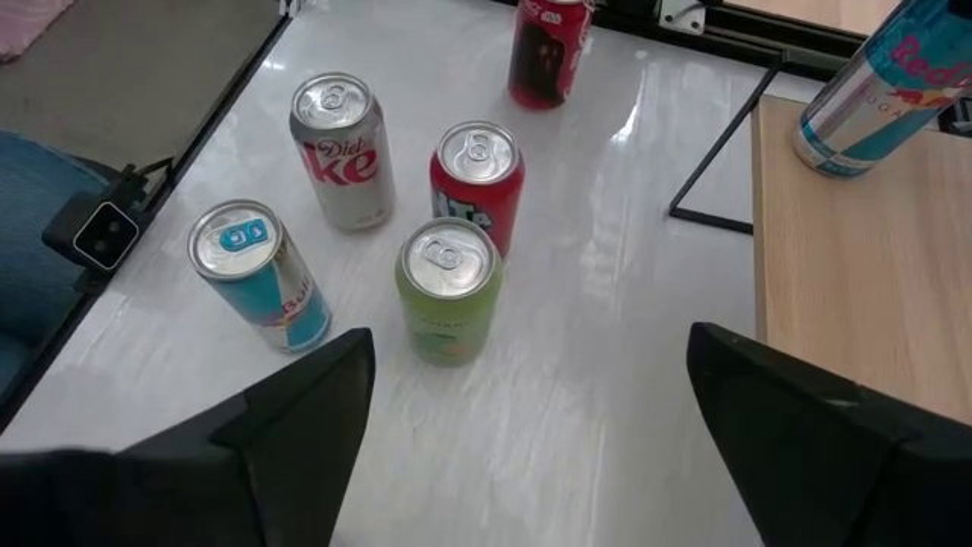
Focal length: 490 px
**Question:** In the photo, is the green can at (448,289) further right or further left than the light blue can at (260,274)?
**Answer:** right

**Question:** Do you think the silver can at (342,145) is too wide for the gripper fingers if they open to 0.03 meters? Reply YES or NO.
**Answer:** YES

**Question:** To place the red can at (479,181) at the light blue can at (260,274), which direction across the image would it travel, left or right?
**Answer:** left

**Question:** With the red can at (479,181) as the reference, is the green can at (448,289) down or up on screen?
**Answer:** down

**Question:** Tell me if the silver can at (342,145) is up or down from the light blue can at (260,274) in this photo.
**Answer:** up

